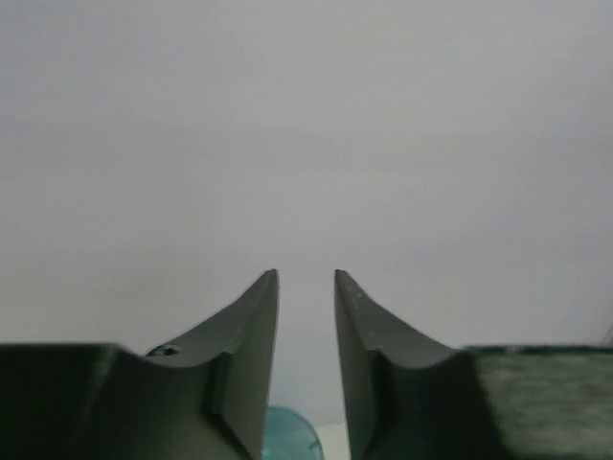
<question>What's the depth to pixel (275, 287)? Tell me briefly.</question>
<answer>About 0.139 meters.</answer>
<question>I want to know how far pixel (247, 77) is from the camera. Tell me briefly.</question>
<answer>0.362 meters, roughly.</answer>
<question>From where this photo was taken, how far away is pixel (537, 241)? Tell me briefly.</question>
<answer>About 0.588 meters.</answer>
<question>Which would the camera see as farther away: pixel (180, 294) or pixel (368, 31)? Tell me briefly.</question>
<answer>Pixel (180, 294).</answer>
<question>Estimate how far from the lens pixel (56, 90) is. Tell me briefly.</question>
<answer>About 0.331 meters from the camera.</answer>
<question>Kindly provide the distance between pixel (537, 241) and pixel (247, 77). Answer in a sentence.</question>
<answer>They're about 0.504 meters apart.</answer>
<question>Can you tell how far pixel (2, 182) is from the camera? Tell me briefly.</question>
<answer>Approximately 0.362 meters.</answer>
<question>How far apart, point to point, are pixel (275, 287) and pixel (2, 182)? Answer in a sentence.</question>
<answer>My estimate is 0.369 meters.</answer>
